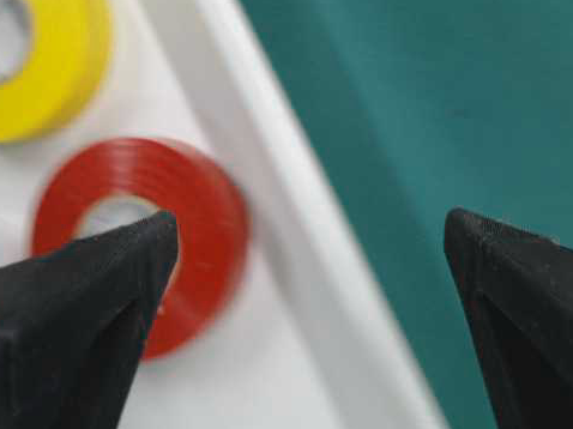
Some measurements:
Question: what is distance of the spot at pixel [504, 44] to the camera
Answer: 226 millimetres

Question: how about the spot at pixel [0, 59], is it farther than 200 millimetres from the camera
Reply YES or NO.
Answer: YES

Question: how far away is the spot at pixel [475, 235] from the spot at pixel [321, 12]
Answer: 125 millimetres

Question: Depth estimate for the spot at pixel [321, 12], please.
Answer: 242 millimetres

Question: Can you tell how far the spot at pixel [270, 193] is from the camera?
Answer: 250 millimetres

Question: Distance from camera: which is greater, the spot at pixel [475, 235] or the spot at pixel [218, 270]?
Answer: the spot at pixel [218, 270]

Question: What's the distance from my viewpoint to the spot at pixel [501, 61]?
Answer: 227 millimetres

